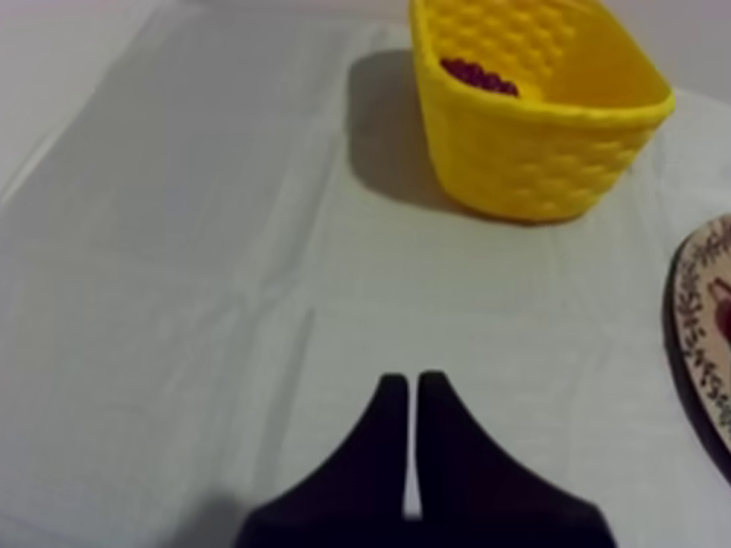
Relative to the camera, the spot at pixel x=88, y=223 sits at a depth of 38.4 cm.
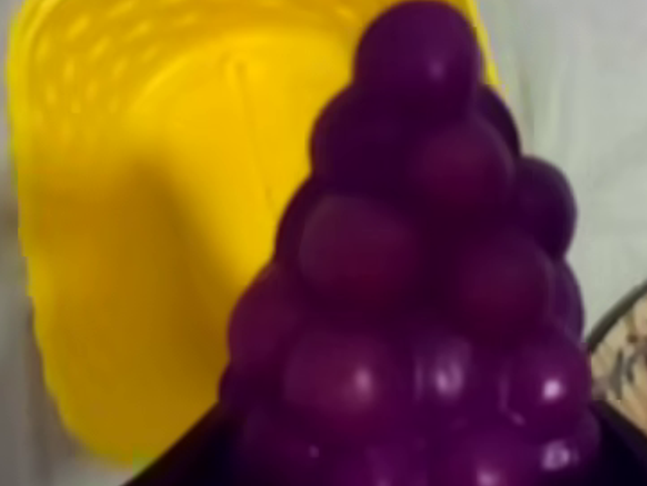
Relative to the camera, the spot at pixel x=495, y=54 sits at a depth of 38.0 cm.
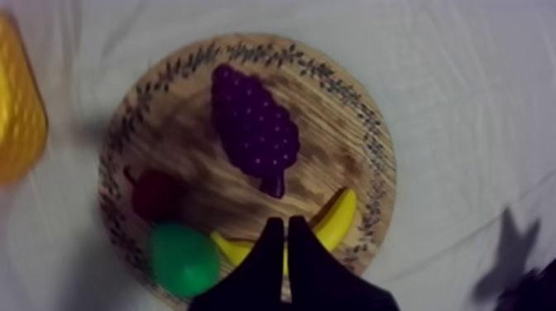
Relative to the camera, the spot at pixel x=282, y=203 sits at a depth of 33.9 cm.
